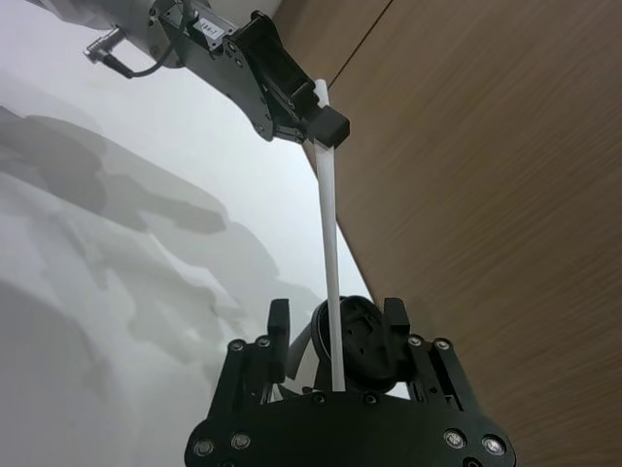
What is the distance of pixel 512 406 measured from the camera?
0.380m

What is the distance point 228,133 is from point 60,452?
1.446 ft

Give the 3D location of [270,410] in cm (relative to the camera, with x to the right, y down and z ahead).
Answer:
(-1.3, 5.3, 11.5)

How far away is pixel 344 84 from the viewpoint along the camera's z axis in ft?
2.147

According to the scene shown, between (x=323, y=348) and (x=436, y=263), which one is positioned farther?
(x=436, y=263)

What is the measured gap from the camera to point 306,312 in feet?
1.470

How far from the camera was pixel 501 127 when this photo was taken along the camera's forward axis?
0.427 meters

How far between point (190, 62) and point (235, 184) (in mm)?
249

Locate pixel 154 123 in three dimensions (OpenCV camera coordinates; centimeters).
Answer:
(-20.2, -14.0, 48.3)

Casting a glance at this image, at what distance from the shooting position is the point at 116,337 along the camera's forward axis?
0.999 ft

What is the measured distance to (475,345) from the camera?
0.418 metres

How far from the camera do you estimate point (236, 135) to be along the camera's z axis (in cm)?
58.0

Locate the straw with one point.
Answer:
[330,263]

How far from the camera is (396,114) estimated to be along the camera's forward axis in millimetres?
554

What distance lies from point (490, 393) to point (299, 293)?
0.766ft

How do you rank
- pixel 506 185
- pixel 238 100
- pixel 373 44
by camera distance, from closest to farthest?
pixel 238 100 → pixel 506 185 → pixel 373 44

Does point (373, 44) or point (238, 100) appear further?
point (373, 44)

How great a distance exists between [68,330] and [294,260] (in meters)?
0.269
